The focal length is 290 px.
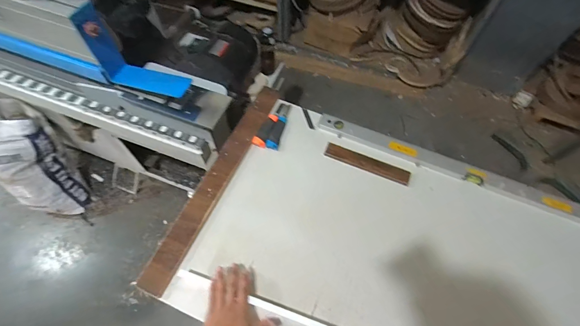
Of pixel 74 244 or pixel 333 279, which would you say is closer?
pixel 333 279

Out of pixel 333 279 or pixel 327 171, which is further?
pixel 327 171

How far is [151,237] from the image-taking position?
1.55 metres

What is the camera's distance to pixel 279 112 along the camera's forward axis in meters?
0.99

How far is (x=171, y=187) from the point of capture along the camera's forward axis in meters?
1.68

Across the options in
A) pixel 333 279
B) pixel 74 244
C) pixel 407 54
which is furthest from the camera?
pixel 407 54

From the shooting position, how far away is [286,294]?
2.406 feet

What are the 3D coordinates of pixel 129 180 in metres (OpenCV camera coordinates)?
(-0.929, 0.101, 1.690)

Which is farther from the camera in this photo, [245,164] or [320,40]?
[320,40]

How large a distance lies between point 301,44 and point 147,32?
1398 millimetres

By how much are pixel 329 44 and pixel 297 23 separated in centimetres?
27.9

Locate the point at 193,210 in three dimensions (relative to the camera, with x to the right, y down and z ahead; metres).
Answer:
(-0.266, 0.130, 0.802)

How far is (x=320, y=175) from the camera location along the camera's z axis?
906mm

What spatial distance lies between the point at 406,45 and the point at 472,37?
382 mm

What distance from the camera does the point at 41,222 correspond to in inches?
63.30

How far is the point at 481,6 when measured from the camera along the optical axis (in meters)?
1.66

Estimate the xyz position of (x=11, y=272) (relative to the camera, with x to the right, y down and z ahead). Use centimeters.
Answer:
(-140.9, 55.4, 147.7)

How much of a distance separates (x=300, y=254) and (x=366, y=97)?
1541 mm

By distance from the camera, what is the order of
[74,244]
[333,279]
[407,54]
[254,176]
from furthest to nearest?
[407,54], [74,244], [254,176], [333,279]

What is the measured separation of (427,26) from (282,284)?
6.052 feet

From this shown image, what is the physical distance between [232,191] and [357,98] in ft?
4.97

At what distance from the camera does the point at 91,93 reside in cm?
101.5

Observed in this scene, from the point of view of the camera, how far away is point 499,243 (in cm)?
87.3
